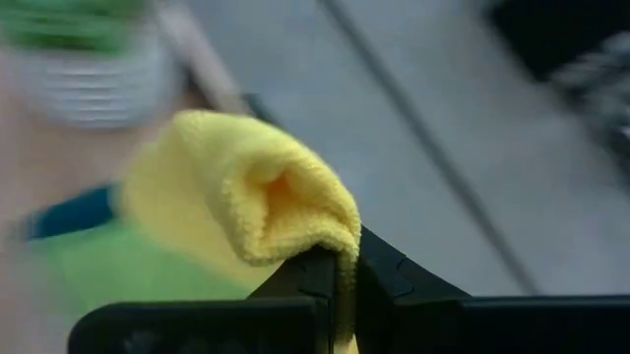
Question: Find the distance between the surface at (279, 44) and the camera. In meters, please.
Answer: Around 1.459 m

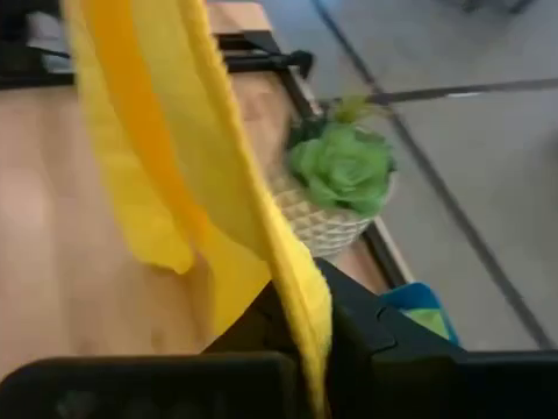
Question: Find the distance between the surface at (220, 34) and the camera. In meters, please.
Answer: Around 0.626 m

